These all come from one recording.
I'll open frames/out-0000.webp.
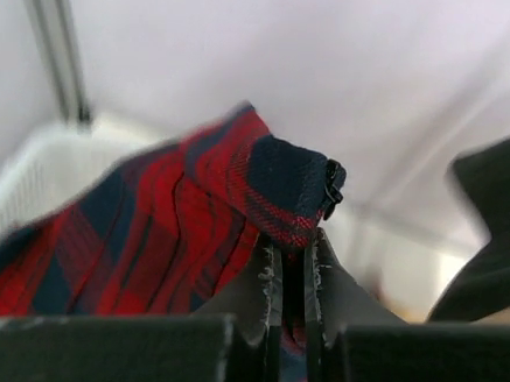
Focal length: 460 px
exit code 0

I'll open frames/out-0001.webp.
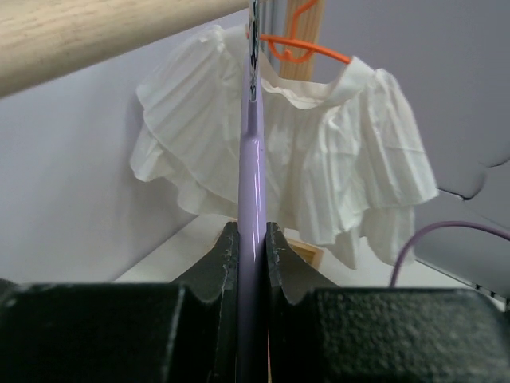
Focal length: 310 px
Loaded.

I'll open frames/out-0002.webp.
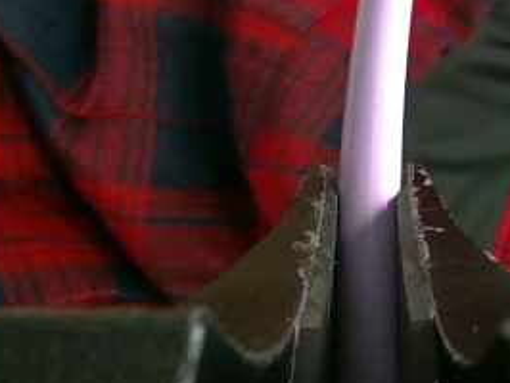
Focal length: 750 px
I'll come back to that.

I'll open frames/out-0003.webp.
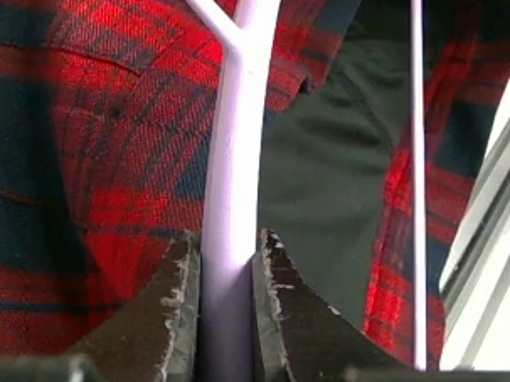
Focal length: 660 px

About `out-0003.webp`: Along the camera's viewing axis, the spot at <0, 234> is 202 mm out.
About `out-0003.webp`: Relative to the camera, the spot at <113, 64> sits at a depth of 207 mm.
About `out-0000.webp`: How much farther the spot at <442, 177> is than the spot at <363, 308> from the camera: 438 mm.
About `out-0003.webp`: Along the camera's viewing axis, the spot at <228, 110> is 141 mm out.
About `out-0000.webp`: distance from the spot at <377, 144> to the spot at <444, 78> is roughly 119 mm
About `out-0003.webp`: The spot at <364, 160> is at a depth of 311 mm.
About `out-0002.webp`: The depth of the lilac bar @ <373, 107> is 132 mm.
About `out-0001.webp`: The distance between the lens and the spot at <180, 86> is 455 mm.
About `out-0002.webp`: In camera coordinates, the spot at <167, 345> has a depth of 40 mm.
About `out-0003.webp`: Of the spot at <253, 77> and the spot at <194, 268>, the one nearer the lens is the spot at <194, 268>.
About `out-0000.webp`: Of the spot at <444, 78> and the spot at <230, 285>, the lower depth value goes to the spot at <230, 285>.
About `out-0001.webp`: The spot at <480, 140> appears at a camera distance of 610 mm.
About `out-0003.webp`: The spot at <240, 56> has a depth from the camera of 146 mm.
